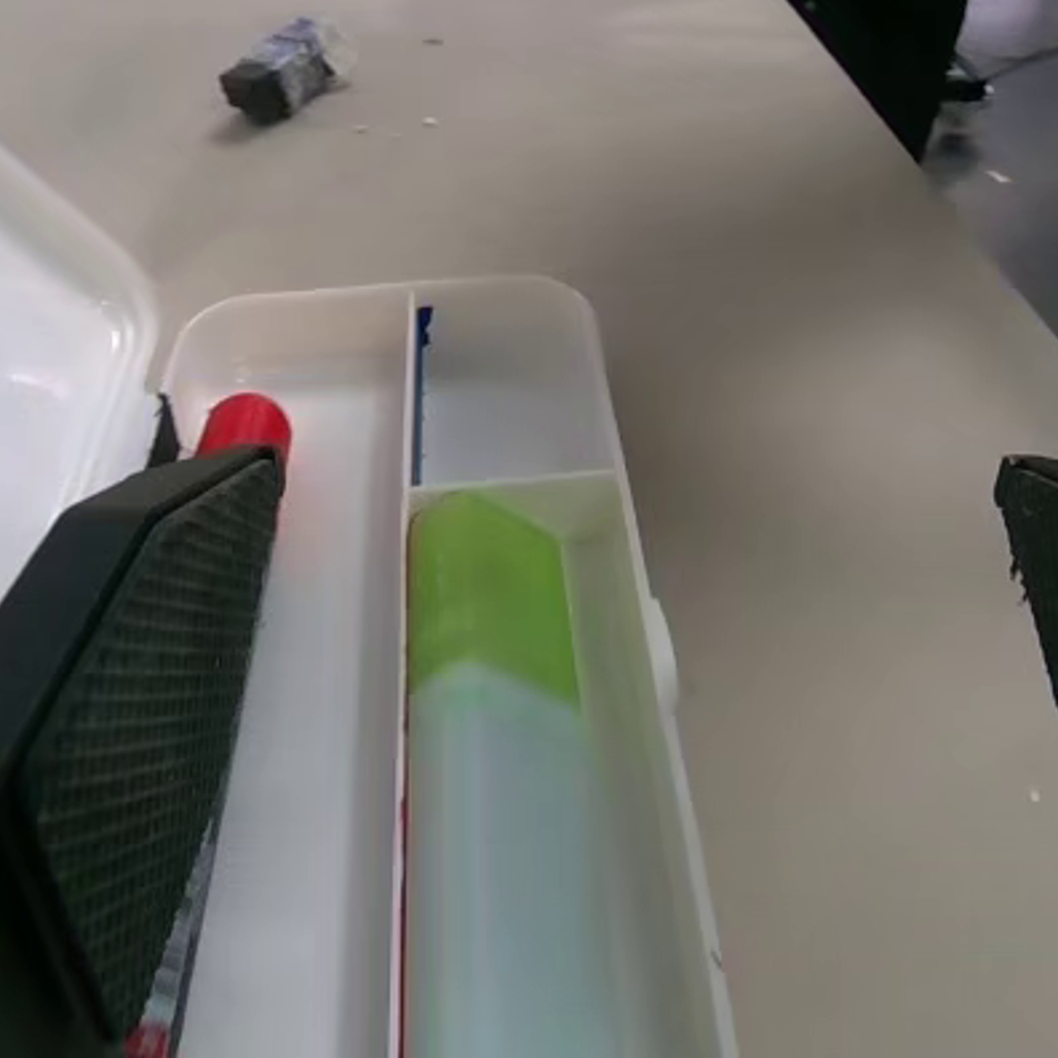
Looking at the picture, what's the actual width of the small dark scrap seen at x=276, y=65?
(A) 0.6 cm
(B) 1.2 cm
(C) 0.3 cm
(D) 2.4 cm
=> D
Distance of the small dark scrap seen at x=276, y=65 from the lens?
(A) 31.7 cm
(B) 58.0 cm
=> A
